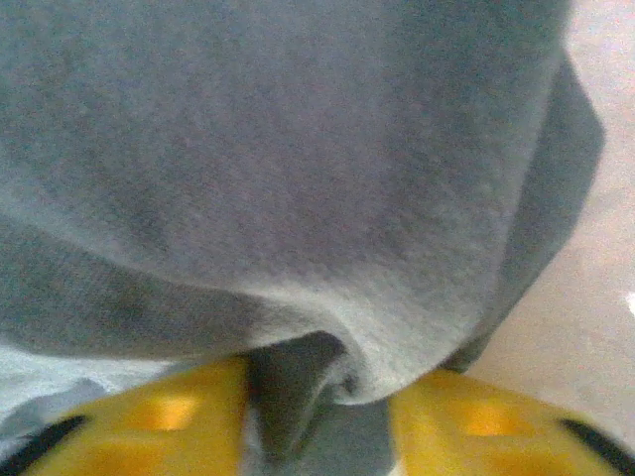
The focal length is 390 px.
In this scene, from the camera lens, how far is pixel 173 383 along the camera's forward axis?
0.076 metres

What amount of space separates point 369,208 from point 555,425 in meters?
0.048

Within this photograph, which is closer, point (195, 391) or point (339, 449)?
point (195, 391)

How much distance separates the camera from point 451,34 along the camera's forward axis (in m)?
0.072

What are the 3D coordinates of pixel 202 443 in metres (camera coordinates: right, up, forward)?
(-0.018, -0.032, 0.060)

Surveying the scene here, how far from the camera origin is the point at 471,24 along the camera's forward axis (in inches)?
2.78

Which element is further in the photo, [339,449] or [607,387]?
[339,449]

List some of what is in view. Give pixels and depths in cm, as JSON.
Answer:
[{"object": "grey cloth", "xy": [298, 148], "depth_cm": 7.7}]

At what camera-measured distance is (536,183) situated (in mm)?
75

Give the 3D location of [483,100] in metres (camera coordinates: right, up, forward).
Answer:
(0.031, 0.025, 0.070)

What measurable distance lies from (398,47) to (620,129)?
0.139 ft

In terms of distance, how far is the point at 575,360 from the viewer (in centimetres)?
7.7

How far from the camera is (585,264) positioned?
0.075m

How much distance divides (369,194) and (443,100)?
0.072 feet

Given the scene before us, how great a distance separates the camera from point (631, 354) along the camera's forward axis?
2.89 inches

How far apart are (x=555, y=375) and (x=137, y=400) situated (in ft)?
0.268

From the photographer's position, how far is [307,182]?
77 millimetres
